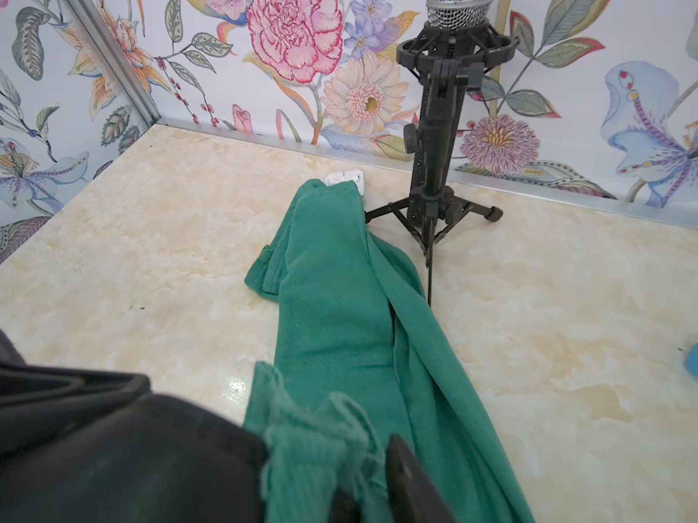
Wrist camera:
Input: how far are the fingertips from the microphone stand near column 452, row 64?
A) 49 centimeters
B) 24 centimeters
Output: B) 24 centimeters
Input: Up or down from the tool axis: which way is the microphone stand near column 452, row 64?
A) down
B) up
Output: B) up
